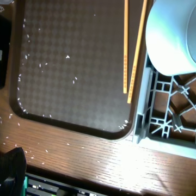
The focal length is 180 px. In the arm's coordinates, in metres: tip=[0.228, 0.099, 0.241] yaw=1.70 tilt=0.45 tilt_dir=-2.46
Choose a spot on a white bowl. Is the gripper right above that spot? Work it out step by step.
White bowl: at (182, 35)
Spot straight below the gripper: (152, 110)
Error right in the picture ≈ 0.040 m
Error up in the picture ≈ 0.101 m
Picture right, in the arm's axes = (cos(yaw), sin(yaw)) = (cos(1.70), sin(1.70)) = (-0.129, 0.992)
Picture up, in the arm's axes = (-sin(yaw), cos(yaw)) = (-0.992, -0.129)
Move = error right * picture right + error up * picture up = 0.040 * (-0.129, 0.992) + 0.101 * (-0.992, -0.129) = (-0.105, 0.027) m
Goal = tip + move = (0.228, 0.099) + (-0.105, 0.027) = (0.123, 0.126) m
Distance to move = sqrt((-0.105)^2 + 0.027^2) = 0.108 m
Lined up (within 0.02 m)? 0.108 >= 0.02, so no
